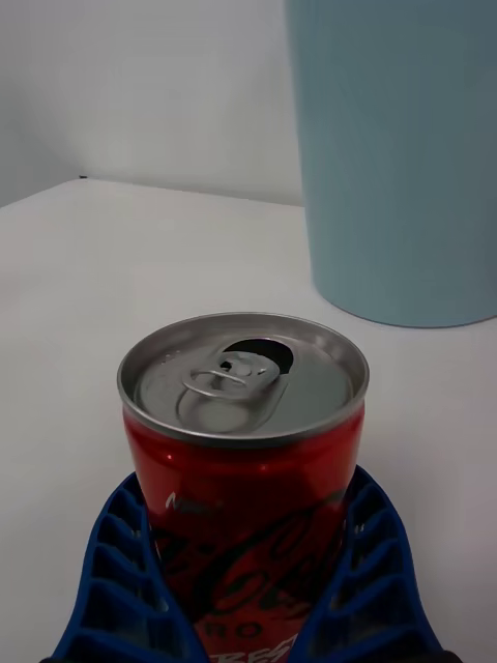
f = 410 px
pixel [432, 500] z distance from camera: 16.1 cm.
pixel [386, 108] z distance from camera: 18.0 cm.
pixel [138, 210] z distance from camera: 50.9 cm.
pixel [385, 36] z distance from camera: 16.4 cm.
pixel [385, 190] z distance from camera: 20.3 cm.
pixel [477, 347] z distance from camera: 22.3 cm.
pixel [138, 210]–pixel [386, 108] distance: 38.6 cm.
